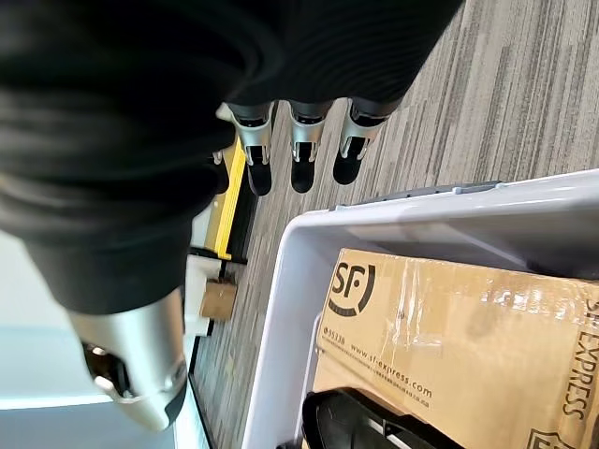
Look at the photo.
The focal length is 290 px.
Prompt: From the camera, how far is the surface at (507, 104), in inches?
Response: roughly 29.4 inches

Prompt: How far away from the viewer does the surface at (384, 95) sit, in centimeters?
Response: roughly 9.2 centimeters

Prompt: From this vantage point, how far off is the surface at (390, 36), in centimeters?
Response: roughly 6.8 centimeters

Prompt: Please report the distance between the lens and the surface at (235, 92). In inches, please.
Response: roughly 2.4 inches

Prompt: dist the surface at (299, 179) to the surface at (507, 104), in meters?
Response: roughly 0.842 meters

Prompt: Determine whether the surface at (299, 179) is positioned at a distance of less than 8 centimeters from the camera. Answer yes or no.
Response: no

